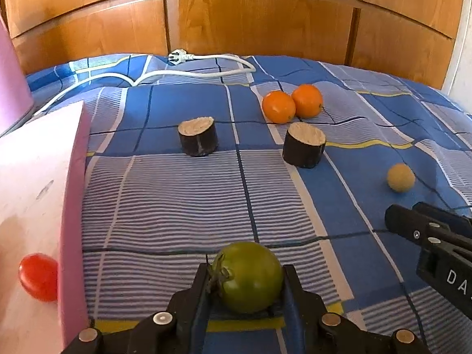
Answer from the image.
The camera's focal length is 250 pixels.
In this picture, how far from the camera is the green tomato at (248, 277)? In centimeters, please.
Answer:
Somewhere near 10.1 centimeters.
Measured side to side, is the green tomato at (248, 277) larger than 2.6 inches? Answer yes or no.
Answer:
No
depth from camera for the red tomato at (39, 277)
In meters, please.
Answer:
0.093 meters or so.
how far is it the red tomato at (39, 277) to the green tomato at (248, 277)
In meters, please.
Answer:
Roughly 0.108 meters in a straight line.
